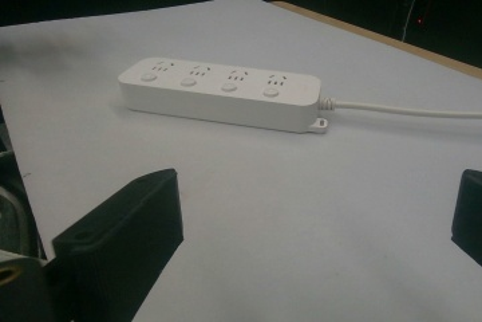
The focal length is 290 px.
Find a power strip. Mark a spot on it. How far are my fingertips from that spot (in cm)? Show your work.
Where the fingertips would meet: pixel (306, 177), depth ≈ 11.2 cm
Power strip: pixel (221, 93), depth ≈ 27.9 cm
Ahead = object depth − fingertip depth = 27.9 − 11.2 = 16.7 cm
Right of the fingertips ≈ -6.8 cm
Down from the fingertips ≈ -7.1 cm
Total distance = √(ahead² + right² + down²) = √(16.7² + (-6.8)² + (-7.1)²) = 19.4 cm
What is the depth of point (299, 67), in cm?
41.0
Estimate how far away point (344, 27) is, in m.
0.583
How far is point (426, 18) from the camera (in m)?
1.981
